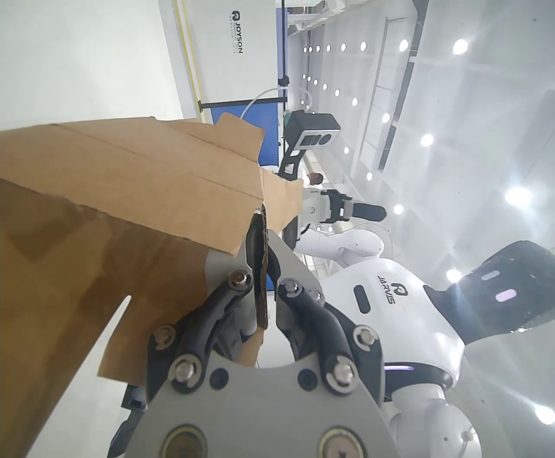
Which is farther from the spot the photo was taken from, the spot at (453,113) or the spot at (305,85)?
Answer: The spot at (305,85).
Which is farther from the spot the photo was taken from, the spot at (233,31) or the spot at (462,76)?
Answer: The spot at (462,76).
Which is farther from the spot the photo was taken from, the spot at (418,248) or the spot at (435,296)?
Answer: The spot at (418,248).
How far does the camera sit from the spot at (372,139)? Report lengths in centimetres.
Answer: 485 centimeters.
